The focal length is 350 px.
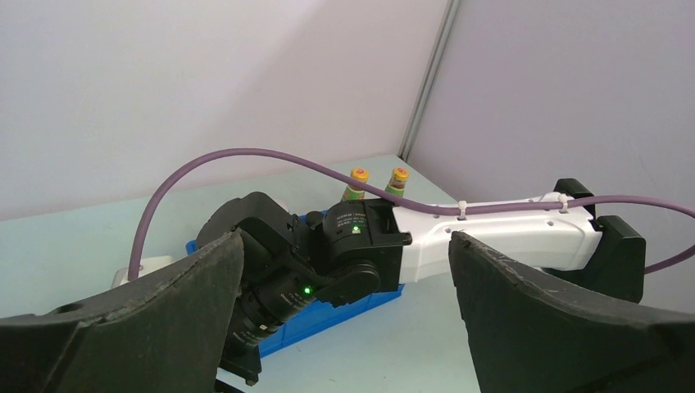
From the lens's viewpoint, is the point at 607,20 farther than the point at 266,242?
Yes

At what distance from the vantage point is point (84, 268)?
0.577 metres

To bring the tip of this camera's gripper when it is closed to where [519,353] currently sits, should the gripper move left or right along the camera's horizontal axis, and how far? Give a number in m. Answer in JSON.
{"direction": "right", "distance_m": 0.045}

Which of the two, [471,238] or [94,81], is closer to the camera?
[471,238]

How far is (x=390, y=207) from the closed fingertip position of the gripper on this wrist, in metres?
0.177

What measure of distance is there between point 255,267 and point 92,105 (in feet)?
1.786

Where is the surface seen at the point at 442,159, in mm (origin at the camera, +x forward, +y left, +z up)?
(1102, -291, 121)

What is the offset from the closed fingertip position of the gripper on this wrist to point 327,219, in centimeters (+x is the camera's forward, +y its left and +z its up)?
(17.2, 1.8, -0.1)

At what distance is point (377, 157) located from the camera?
1133 millimetres

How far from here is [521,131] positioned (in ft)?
2.917

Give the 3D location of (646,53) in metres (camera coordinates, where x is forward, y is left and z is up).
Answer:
(0.672, -0.572, 0.278)

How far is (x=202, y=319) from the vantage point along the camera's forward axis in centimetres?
10.5

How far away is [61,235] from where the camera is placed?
622 mm

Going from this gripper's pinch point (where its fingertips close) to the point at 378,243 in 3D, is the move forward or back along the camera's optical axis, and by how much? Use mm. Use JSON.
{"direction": "forward", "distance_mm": 133}

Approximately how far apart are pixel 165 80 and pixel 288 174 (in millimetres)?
372

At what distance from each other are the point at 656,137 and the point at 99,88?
1.041m

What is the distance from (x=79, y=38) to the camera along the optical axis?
1.807 ft

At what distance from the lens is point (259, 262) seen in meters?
0.279

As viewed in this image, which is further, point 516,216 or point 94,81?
point 94,81

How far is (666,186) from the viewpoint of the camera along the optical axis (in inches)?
27.01

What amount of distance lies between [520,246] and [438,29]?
86.2cm

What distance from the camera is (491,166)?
0.975 m

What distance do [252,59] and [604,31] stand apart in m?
0.728

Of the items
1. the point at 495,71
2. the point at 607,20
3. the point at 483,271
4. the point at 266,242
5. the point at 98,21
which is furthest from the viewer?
the point at 495,71

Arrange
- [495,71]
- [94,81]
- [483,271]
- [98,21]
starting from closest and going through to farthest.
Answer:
[483,271], [98,21], [94,81], [495,71]

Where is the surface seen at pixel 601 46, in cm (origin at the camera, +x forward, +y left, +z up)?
(72.4, -52.5, 31.5)

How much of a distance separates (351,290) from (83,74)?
23.61 inches
